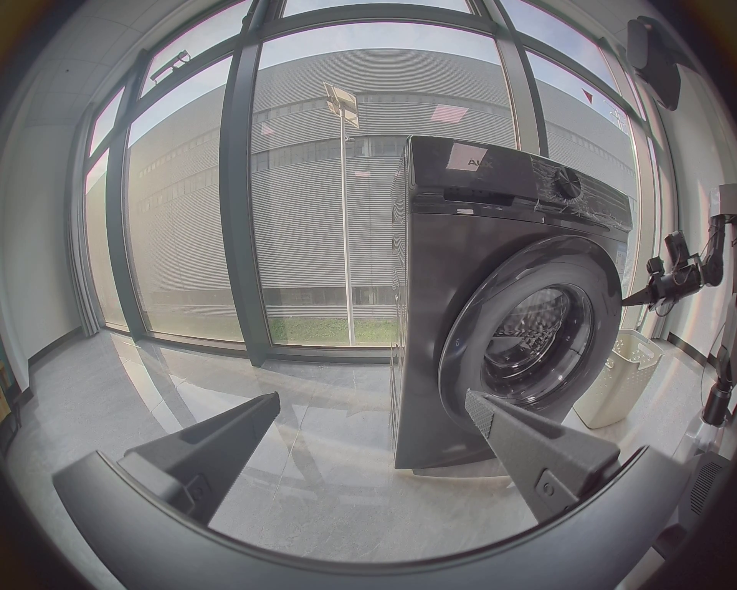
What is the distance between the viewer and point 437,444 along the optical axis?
0.430 m

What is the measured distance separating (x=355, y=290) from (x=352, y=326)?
0.642 ft

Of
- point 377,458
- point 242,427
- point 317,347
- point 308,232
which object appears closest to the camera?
point 242,427

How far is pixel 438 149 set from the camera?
0.786 feet

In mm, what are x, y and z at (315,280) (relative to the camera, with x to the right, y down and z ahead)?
(-262, -70, 986)

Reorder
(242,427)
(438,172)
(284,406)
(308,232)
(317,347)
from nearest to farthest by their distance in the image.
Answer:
(242,427), (438,172), (284,406), (308,232), (317,347)

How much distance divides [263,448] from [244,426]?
2.490ft

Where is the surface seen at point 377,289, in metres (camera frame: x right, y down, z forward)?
(0.048, -0.023, 0.979)

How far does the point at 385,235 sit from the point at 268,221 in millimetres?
586

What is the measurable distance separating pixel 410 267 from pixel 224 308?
1.211m

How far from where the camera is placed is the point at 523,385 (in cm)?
40.5

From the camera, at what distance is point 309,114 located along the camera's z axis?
728mm

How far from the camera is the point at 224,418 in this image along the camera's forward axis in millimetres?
60

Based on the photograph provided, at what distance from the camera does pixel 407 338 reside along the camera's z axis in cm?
33.6

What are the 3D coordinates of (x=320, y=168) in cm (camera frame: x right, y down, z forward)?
(-21.8, -58.5, 81.9)

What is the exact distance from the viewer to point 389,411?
72.7 cm

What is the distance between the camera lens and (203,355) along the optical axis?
107.0 cm

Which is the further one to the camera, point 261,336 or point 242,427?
point 261,336

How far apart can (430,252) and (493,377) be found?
1.237 feet

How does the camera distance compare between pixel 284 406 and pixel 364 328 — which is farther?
pixel 364 328

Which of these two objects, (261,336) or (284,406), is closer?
(284,406)

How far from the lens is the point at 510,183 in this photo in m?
0.238

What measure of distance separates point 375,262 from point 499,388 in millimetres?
714
